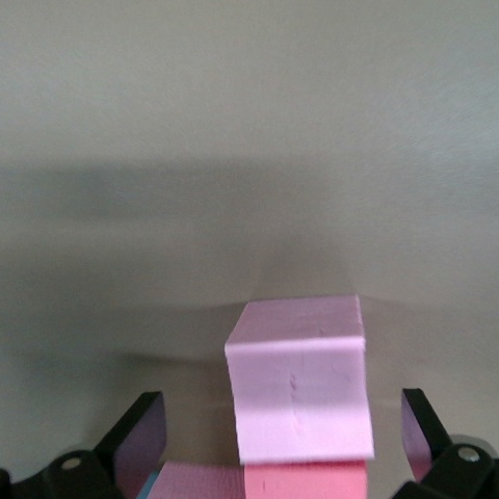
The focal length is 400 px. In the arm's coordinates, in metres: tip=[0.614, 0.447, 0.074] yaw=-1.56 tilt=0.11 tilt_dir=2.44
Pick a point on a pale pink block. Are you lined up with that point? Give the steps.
Pale pink block: at (298, 385)
Going straight down, the gripper lands at: (288, 377)
Error right in the image ≈ 0.005 m
Error up in the image ≈ -0.004 m
Image right, in the arm's axes = (cos(yaw), sin(yaw)) = (cos(-1.56), sin(-1.56)) = (0.011, -1.000)
Image up, in the arm's axes = (-sin(yaw), cos(yaw)) = (1.000, 0.011)
Move = error right × image right + error up × image up = 0.005 × (0.011, -1.000) + (-0.004) × (1.000, 0.011) = (-0.004, -0.005) m
Target = tip + move = (0.614, 0.447) + (-0.004, -0.005) = (0.610, 0.442) m
Distance to move = √((-0.004)² + (-0.005)²) = 0.006 m
Lined up (within 0.02 m)? 0.006 < 0.02, so yes
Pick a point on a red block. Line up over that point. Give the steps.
Red block: at (305, 479)
Going straight down, the gripper lands at: (288, 377)
Error right in the image ≈ 0.006 m
Error up in the image ≈ -0.053 m
Image right, in the arm's axes = (cos(yaw), sin(yaw)) = (cos(-1.56), sin(-1.56)) = (0.011, -1.000)
Image up, in the arm's axes = (-sin(yaw), cos(yaw)) = (1.000, 0.011)
Move = error right × image right + error up × image up = 0.006 × (0.011, -1.000) + (-0.053) × (1.000, 0.011) = (-0.053, -0.007) m
Target = tip + move = (0.614, 0.447) + (-0.053, -0.007) = (0.561, 0.440) m
Distance to move = √((-0.053)² + (-0.007)²) = 0.053 m
Lined up already (within 0.02 m)? 0.053 ≥ 0.02, so no
